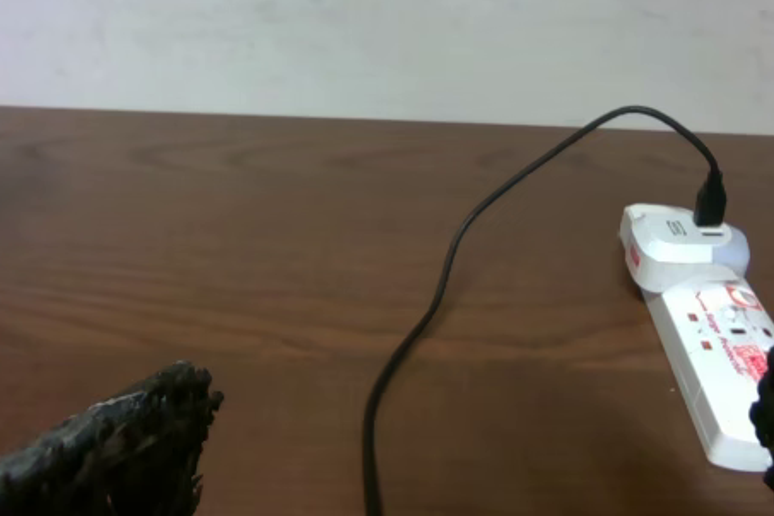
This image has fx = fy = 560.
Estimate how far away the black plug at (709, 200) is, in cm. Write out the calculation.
Physical size ≈ 3.5 cm
Edges: (709, 171), (709, 226)
Size in the image = 226 − 171 = 55 px
Distance = focal length × physical size ÷ size in the image = 560 × 3.5 ÷ 55 = 35.6 cm
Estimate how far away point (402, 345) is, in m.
0.327
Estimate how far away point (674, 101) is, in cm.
60.7
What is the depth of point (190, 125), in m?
0.593
